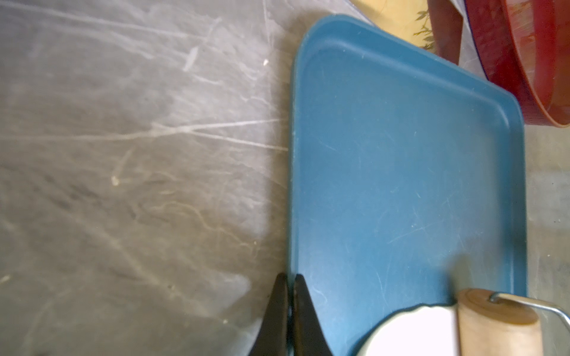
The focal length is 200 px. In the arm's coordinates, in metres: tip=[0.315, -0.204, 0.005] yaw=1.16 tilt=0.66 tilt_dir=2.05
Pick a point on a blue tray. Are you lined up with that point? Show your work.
Blue tray: pixel (406, 192)
Going straight down, the gripper lands at: (285, 283)
Offset right in the picture ≈ 0.088 m
Offset up in the picture ≈ 0.039 m
Picture right, in the arm's axes = (cos(yaw), sin(yaw)) = (cos(1.16), sin(1.16)) = (0.399, 0.917)
Picture up, in the arm's axes = (-sin(yaw), cos(yaw)) = (-0.917, 0.399)
Move = offset right × picture right + offset up × picture up = 0.088 × (0.399, 0.917) + 0.039 × (-0.917, 0.399) = (-0.001, 0.096) m
Target = tip + move = (0.315, -0.204) + (-0.001, 0.096) = (0.314, -0.108) m
Length of the move = √((-0.001)² + 0.096²) = 0.096 m
Lined up (within 0.02 m)? 0.096 ≥ 0.02, so no
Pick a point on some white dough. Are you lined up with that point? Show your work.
White dough: pixel (420, 331)
Going straight down, the gripper lands at: (285, 283)
Offset right in the picture ≈ 0.095 m
Offset up in the picture ≈ -0.047 m
Picture right, in the arm's axes = (cos(yaw), sin(yaw)) = (cos(1.16), sin(1.16)) = (0.399, 0.917)
Picture up, in the arm's axes = (-sin(yaw), cos(yaw)) = (-0.917, 0.399)
Move = offset right × picture right + offset up × picture up = 0.095 × (0.399, 0.917) + (-0.047) × (-0.917, 0.399) = (0.081, 0.068) m
Target = tip + move = (0.315, -0.204) + (0.081, 0.068) = (0.396, -0.136) m
Length of the move = √(0.081² + 0.068²) = 0.106 m
Lined up (within 0.02 m)? 0.106 ≥ 0.02, so no
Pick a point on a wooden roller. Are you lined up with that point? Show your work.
Wooden roller: pixel (499, 327)
Going straight down, the gripper lands at: (285, 283)
Offset right in the picture ≈ 0.136 m
Offset up in the picture ≈ -0.041 m
Picture right, in the arm's axes = (cos(yaw), sin(yaw)) = (cos(1.16), sin(1.16)) = (0.399, 0.917)
Picture up, in the arm's axes = (-sin(yaw), cos(yaw)) = (-0.917, 0.399)
Move = offset right × picture right + offset up × picture up = 0.136 × (0.399, 0.917) + (-0.041) × (-0.917, 0.399) = (0.092, 0.108) m
Target = tip + move = (0.315, -0.204) + (0.092, 0.108) = (0.407, -0.096) m
Length of the move = √(0.092² + 0.108²) = 0.142 m
Lined up (within 0.02 m)? 0.142 ≥ 0.02, so no
